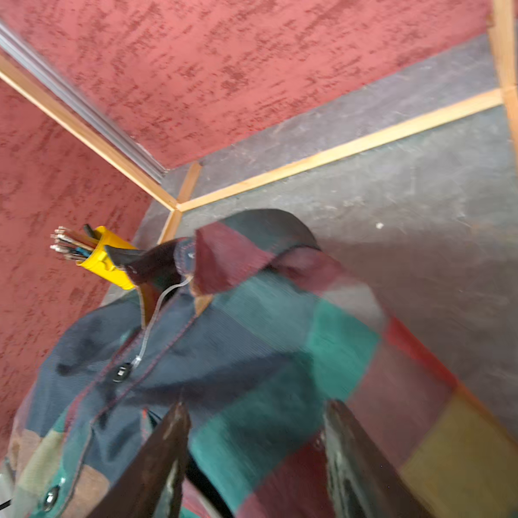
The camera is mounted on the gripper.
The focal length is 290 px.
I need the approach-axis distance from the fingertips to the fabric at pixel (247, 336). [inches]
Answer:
3.4
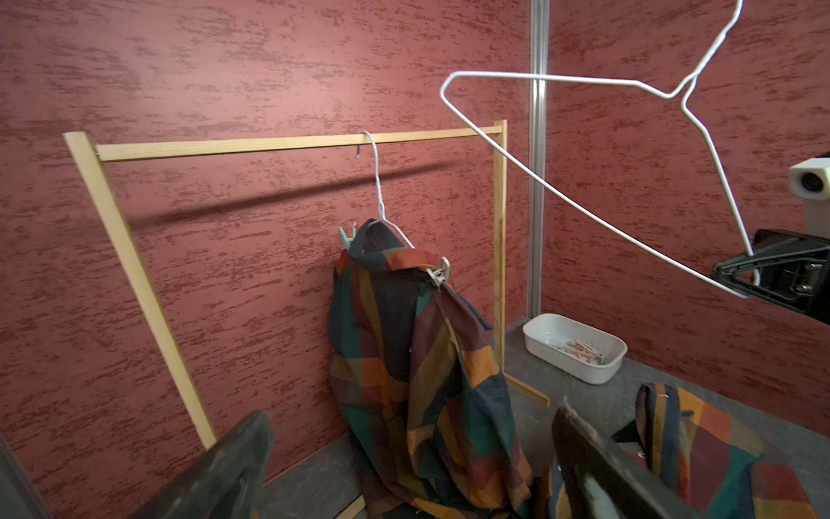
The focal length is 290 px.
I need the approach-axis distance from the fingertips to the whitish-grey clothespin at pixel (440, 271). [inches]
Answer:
8.5
